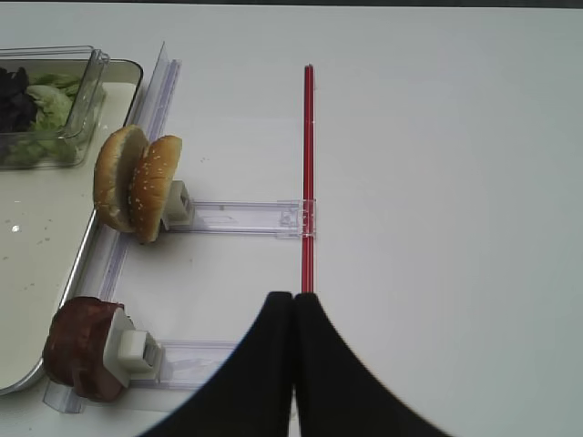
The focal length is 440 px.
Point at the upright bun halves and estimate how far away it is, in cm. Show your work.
Pixel: (138, 187)
Edges: (138, 238), (164, 135)
Size in the image = sqrt((164 - 138)**2 + (238 - 135)**2) = 106 px
True size ~ 8.5 cm
Depth = focal length * true size / size in the image = 440 * 8.5 / 106 = 35.3 cm
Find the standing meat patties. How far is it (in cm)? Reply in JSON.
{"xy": [77, 360], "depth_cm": 27.5}
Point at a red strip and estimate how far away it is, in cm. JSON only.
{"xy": [309, 164], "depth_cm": 45.0}
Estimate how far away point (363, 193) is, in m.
0.428
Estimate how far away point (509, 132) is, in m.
0.475
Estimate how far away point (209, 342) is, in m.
0.342
